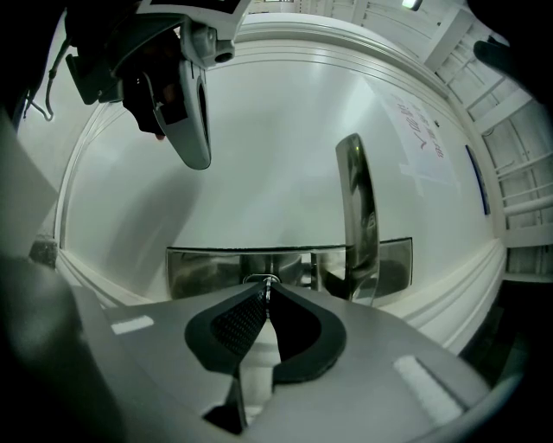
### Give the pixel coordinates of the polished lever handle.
(356,208)

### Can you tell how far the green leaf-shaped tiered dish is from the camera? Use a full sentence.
No green leaf-shaped tiered dish in view, so I can't say.

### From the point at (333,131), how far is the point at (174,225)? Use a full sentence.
The point at (333,131) and the point at (174,225) sit about 0.25 m from each other.

